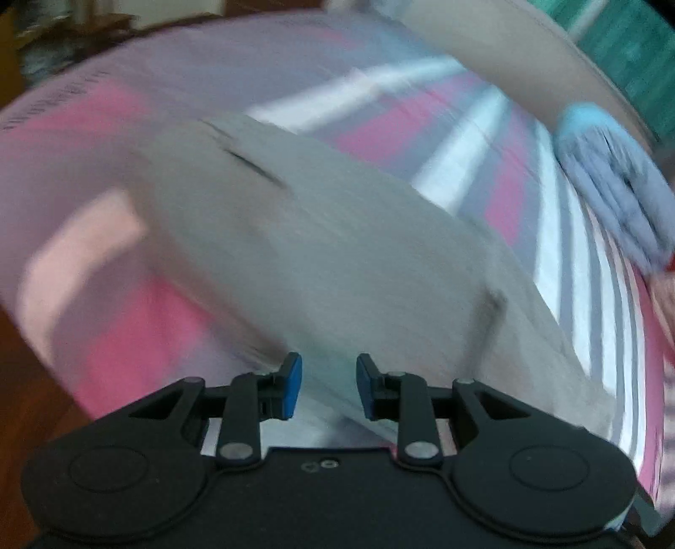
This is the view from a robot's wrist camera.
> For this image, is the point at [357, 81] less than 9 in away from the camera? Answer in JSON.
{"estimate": false}
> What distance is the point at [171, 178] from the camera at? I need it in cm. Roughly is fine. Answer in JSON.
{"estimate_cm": 21}
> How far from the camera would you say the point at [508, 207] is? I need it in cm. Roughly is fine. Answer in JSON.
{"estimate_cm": 40}
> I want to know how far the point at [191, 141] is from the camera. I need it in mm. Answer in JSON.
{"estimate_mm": 231}
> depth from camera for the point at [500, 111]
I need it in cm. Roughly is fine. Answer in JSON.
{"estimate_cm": 69}
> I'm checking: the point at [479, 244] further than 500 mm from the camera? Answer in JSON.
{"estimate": false}
